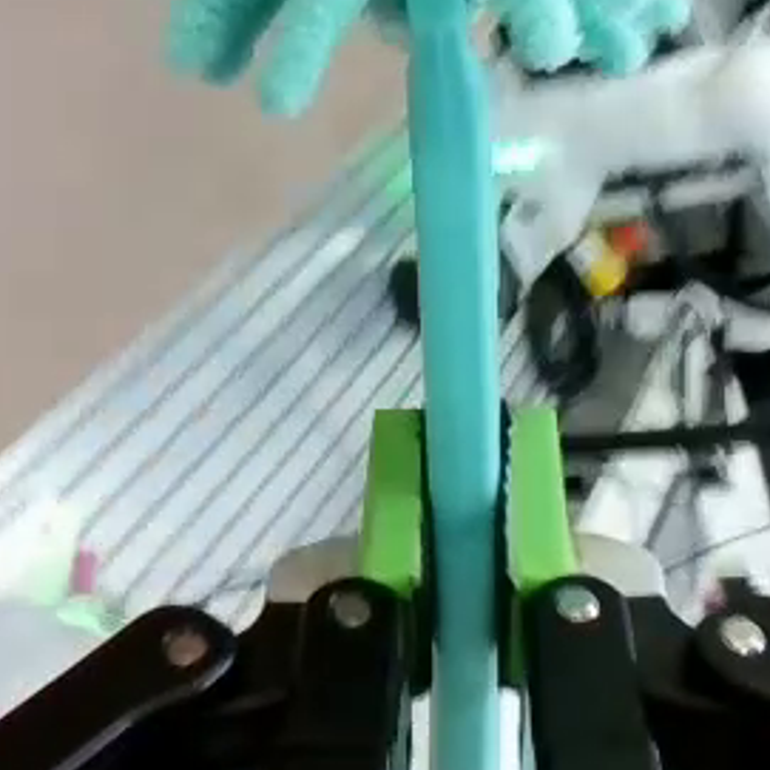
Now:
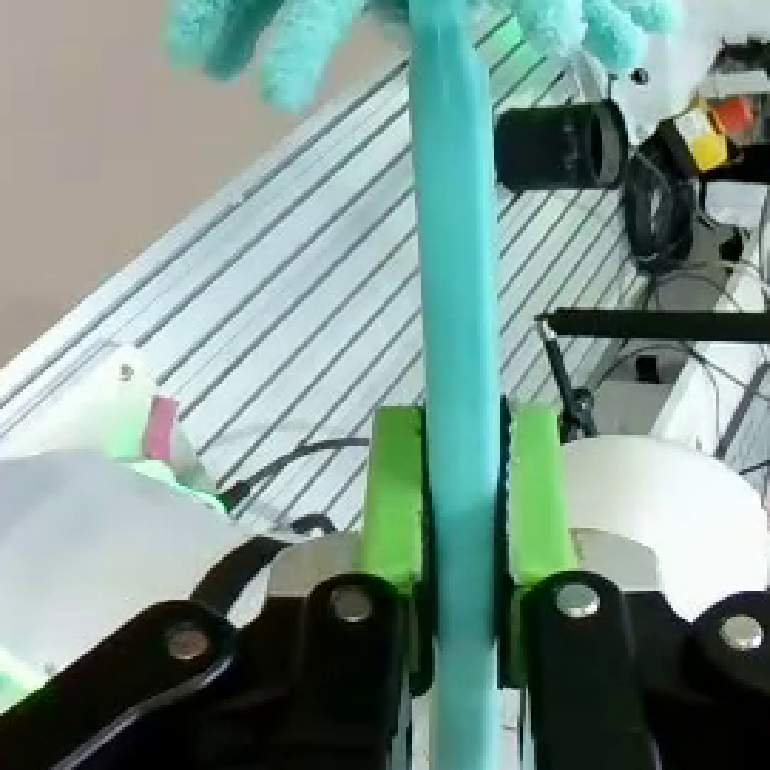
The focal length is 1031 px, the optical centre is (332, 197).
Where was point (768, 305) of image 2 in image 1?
[677, 418]
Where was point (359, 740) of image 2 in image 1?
on the gripper
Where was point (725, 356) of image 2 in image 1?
[638, 470]
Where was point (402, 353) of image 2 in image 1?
[314, 494]
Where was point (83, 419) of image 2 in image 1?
[9, 572]
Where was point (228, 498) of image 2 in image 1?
hidden
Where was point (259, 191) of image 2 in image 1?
[164, 351]
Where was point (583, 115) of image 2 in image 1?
hidden
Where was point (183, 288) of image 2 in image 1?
[96, 445]
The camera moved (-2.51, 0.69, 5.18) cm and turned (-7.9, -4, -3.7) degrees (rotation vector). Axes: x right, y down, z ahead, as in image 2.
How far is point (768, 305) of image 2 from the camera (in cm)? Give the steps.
Same point in image 1: (677, 418)
Lens distortion: too large to triangulate
Depth ≈ 118.8 cm
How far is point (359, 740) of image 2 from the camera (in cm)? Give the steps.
Same point in image 1: it moves with the camera, so can't triangulate
Depth ≈ 8.5 cm
